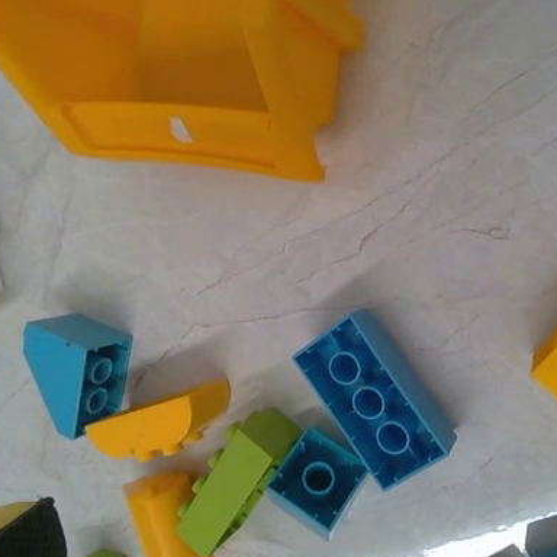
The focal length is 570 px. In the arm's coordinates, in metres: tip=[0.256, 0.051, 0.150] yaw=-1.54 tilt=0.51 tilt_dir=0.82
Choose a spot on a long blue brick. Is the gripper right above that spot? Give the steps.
Long blue brick: at (374, 396)
Spot straight below the gripper: (464, 365)
Gap right in the image ≈ -0.032 m
Gap up in the image ≈ -0.012 m
Image right, in the arm's axes = (cos(yaw), sin(yaw)) = (cos(-1.54), sin(-1.54)) = (0.031, -1.000)
Image up, in the arm's axes = (-sin(yaw), cos(yaw)) = (1.000, 0.031)
Move = gap right × image right + gap up × image up = -0.032 × (0.031, -1.000) + (-0.012) × (1.000, 0.031) = (-0.013, 0.032) m
Target = tip + move = (0.256, 0.051) + (-0.013, 0.032) = (0.243, 0.083) m
Length of the move = √((-0.013)² + 0.032²) = 0.035 m
Lined up (within 0.02 m)? 0.035 ≥ 0.02, so no
